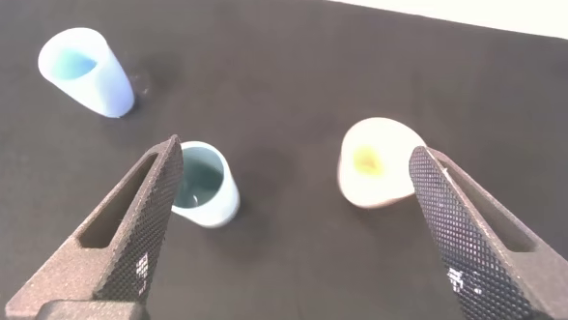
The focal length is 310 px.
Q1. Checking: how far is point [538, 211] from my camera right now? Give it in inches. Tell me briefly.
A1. Roughly 16 inches from the viewpoint.

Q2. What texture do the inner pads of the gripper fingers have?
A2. A fine, bumpy grid

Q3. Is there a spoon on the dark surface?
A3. No, there isn't.

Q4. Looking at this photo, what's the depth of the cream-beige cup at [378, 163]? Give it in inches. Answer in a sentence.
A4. It's 15 inches away.

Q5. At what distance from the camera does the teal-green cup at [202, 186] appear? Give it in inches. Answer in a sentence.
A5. It's 16 inches away.

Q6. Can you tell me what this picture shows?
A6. Three pale cups sit on a dark surface, seen from above between the two fingers of a gripper.

